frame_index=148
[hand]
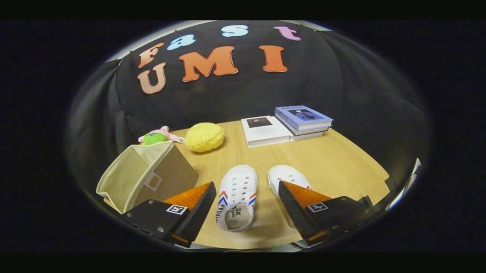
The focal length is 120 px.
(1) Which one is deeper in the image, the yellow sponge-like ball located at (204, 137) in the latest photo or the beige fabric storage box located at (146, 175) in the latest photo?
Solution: yellow sponge-like ball
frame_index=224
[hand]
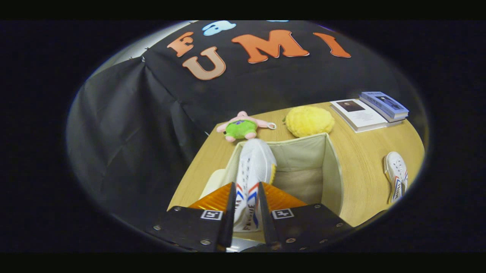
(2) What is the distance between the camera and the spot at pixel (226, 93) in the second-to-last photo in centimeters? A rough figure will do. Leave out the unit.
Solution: 73
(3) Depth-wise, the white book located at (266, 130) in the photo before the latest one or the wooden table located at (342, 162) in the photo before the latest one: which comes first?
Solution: wooden table
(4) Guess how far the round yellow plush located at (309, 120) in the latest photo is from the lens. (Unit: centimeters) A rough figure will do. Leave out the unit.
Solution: 35
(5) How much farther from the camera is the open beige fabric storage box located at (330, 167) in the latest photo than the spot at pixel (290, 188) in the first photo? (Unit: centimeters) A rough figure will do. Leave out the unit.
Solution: 7
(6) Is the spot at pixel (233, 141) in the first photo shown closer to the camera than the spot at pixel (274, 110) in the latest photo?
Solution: Yep.
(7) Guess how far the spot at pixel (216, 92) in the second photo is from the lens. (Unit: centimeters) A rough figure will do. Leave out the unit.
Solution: 80
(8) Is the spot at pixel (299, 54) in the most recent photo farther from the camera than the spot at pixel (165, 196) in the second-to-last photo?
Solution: Yep.
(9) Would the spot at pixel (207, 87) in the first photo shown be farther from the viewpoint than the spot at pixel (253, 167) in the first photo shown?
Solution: Yep.
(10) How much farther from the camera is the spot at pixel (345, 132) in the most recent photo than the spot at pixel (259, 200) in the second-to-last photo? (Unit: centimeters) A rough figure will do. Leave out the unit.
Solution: 11
